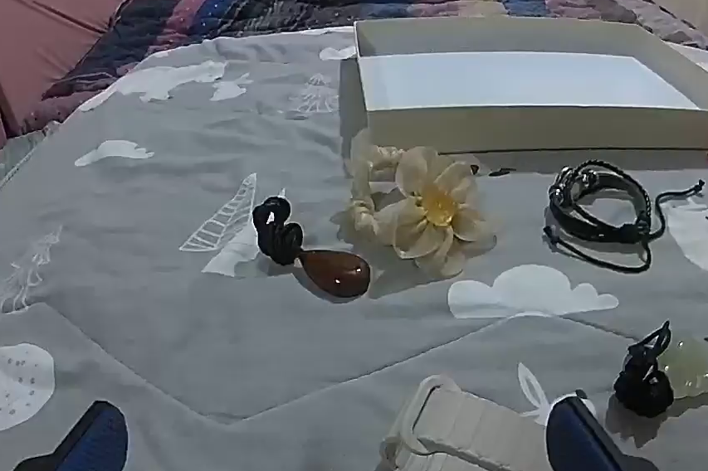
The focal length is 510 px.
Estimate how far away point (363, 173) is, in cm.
29.1
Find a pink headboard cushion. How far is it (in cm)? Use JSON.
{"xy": [36, 8], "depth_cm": 134.4}
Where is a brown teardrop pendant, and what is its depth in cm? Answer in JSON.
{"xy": [340, 274], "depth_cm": 24.2}
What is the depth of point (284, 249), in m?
0.256
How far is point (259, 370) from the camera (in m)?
0.210
